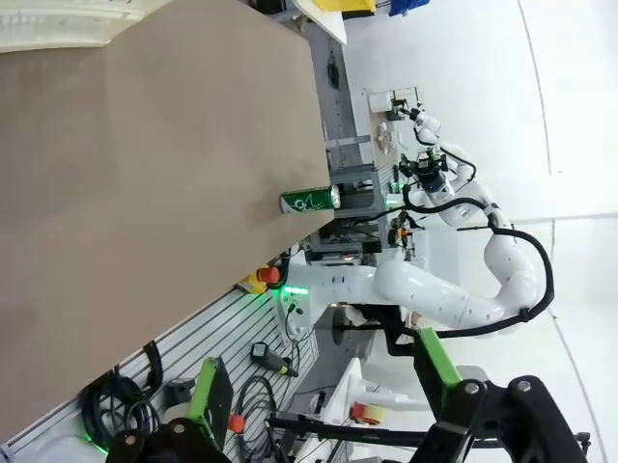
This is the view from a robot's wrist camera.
distance camera the spot at pixel <205, 344>
Reply in plain English.
The distance between the lens and the spot at pixel <205, 344> is 0.71m.

am i right that the spot at pixel <590, 263> is further from camera than the spot at pixel <386, 250>
(yes/no)
Yes

Hey, which is nearer the camera, the spot at pixel <216, 350> or the spot at pixel <613, 324>? Reply in plain English.
Between the spot at pixel <216, 350> and the spot at pixel <613, 324>, the one more in the foreground is the spot at pixel <216, 350>.

Say whether the spot at pixel <491, 51> is located less than 1.5m from the camera that shot this. (yes/no)
No

